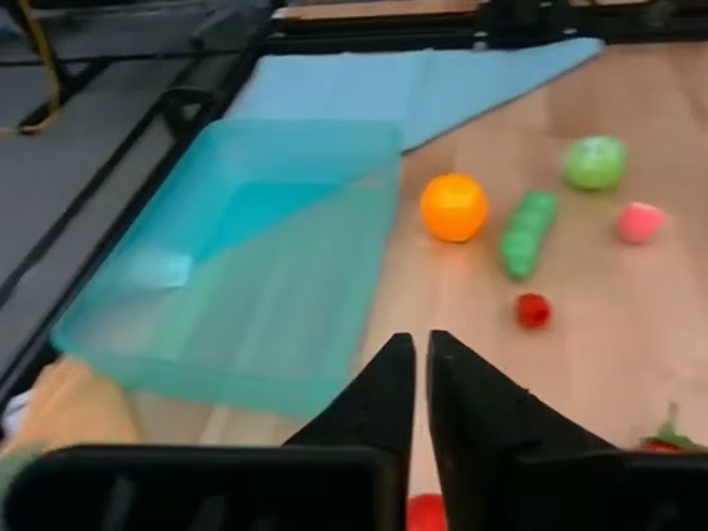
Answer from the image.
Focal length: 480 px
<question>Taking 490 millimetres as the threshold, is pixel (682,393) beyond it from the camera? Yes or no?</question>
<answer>No</answer>
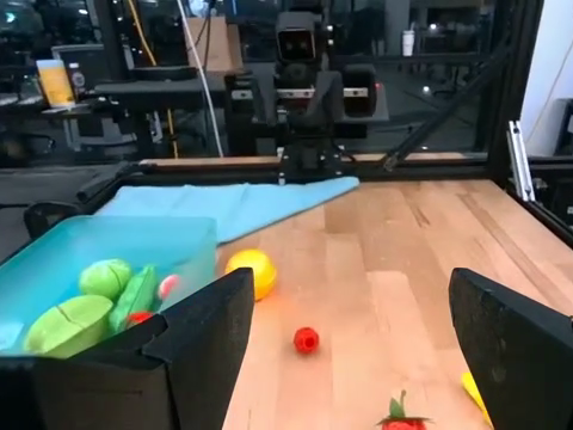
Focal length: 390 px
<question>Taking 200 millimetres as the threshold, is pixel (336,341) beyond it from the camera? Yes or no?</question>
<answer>Yes</answer>
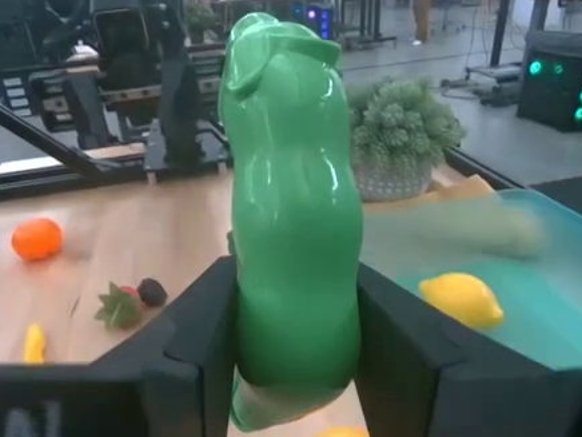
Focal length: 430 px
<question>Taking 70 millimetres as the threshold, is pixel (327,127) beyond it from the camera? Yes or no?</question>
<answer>Yes</answer>
